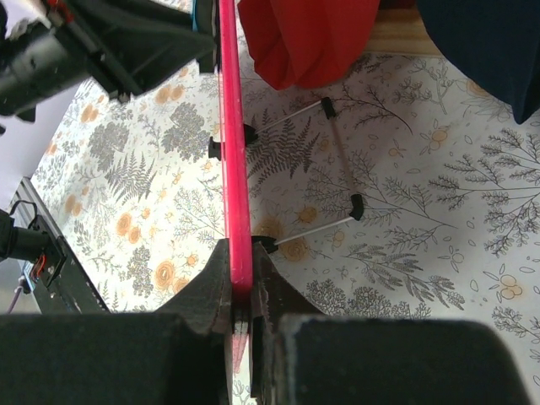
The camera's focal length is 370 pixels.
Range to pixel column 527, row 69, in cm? 21.3
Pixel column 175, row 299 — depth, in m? 0.087
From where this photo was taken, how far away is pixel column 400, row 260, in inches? 13.0
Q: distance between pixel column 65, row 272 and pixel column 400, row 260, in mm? 583
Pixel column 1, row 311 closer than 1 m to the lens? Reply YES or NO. YES
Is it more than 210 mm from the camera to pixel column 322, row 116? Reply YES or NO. YES
